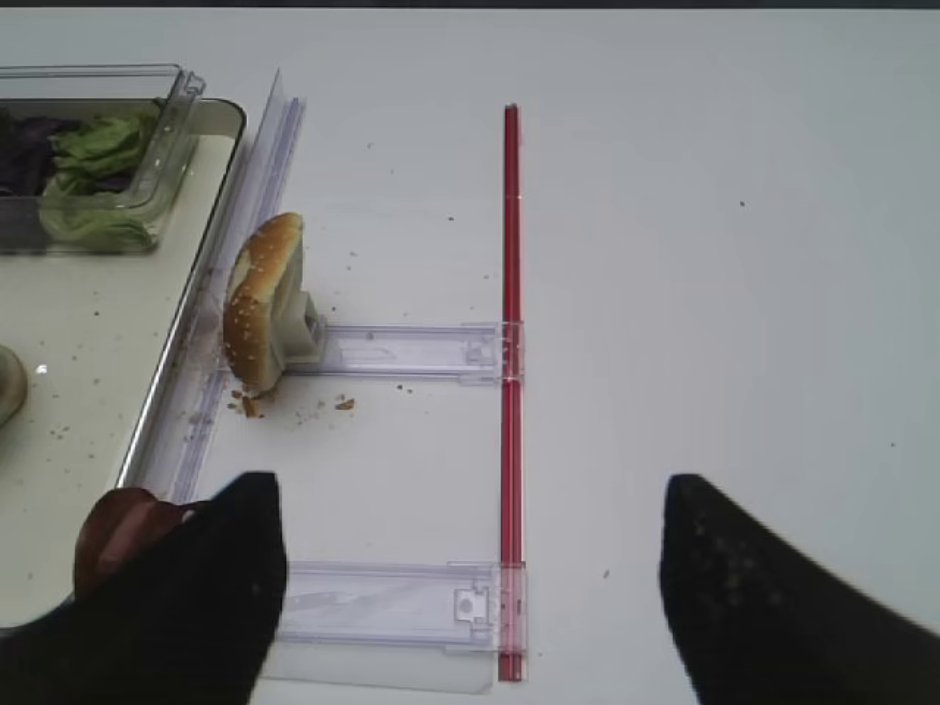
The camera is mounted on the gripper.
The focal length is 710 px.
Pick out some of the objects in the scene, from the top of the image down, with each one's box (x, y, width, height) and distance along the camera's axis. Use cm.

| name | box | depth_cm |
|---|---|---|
| clear plastic container | [0, 65, 204, 189] | 47.7 |
| metal tray | [0, 100, 245, 529] | 41.8 |
| red rod | [498, 104, 25, 578] | 31.2 |
| purple leafy vegetable | [0, 110, 81, 87] | 47.9 |
| green lettuce | [40, 113, 116, 140] | 47.7 |
| purple leafy vegetable | [95, 170, 39, 22] | 48.2 |
| sesame seed bun | [223, 213, 80, 181] | 33.8 |
| dark red sausage | [73, 488, 131, 110] | 29.0 |

